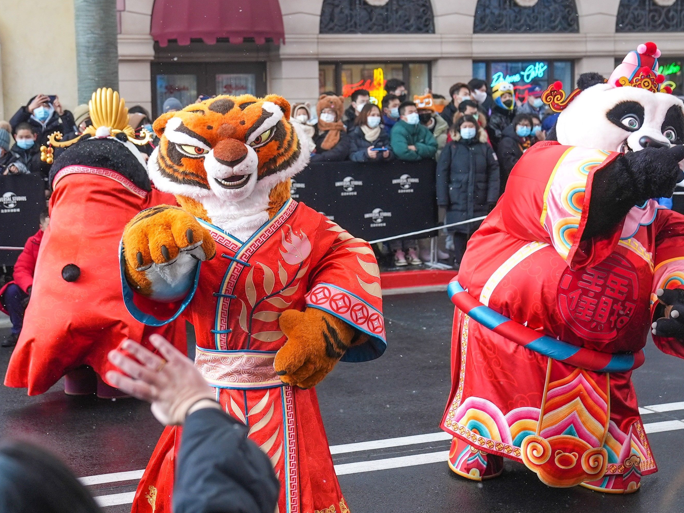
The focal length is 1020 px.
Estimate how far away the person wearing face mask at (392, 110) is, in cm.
1099.2
